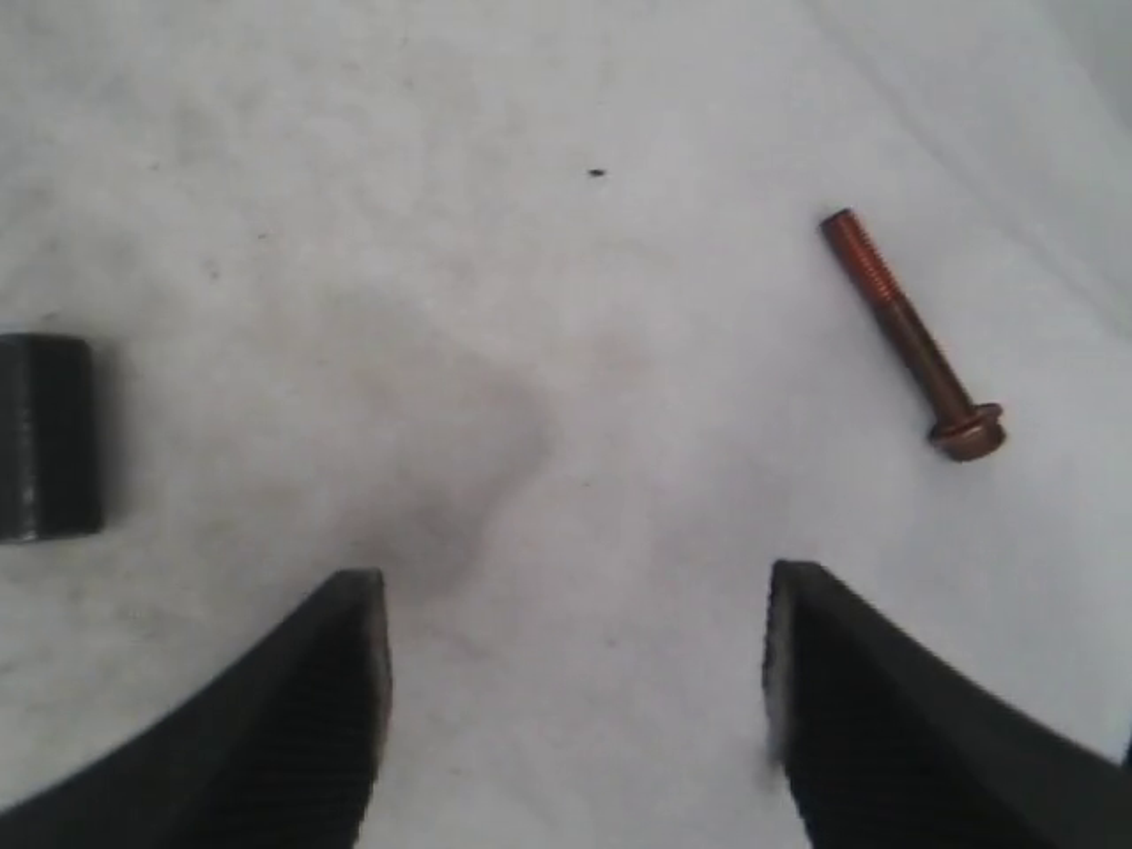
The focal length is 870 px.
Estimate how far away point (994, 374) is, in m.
0.253
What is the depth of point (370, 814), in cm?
16.5
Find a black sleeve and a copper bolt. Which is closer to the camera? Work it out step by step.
Black sleeve: at (45, 434), depth ~ 14.0 cm
Copper bolt: at (911, 336), depth ~ 23.3 cm
Compare the depths: 14.0 < 23.3
Closer to the camera: black sleeve
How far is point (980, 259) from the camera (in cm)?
25.7
